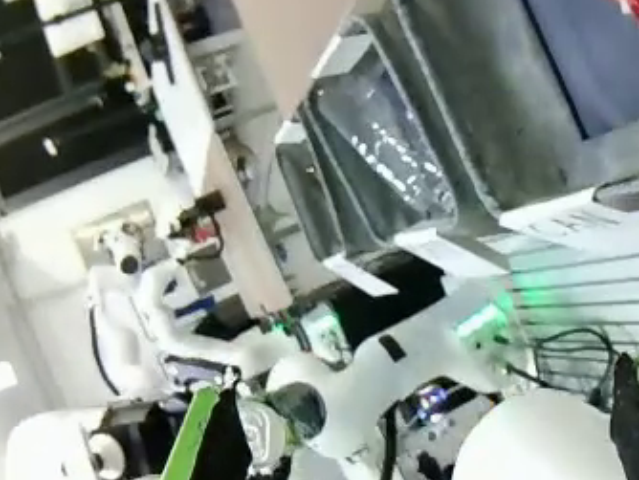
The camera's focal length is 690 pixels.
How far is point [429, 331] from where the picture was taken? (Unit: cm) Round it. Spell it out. One hundred thirteen centimetres.
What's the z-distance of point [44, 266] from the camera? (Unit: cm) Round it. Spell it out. Six hundred four centimetres.
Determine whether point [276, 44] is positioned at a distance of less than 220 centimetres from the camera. Yes.
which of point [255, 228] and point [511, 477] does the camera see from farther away Point [255, 228].
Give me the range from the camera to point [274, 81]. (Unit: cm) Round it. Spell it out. One hundred thirty-one centimetres.
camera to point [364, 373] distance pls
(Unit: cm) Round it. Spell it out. One hundred ten centimetres.
